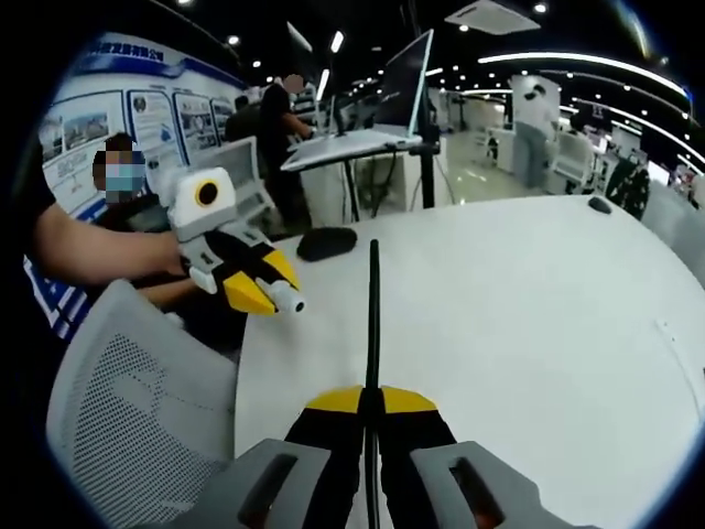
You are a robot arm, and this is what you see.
(1) How far from the camera would you say the point at column 498, row 165 is, in inches?
Solution: 132.2
(2) How far off is the gland at column 289, row 301 from whoever took this picture, in inches?
Solution: 6.5
(3) How much greater is the camera distance to the point at column 405, row 171 than to the point at column 317, row 450, in inches?
Solution: 70.9
(4) Guess how far the point at column 429, row 157 is from the lens. I need it in inches.
Solution: 21.0
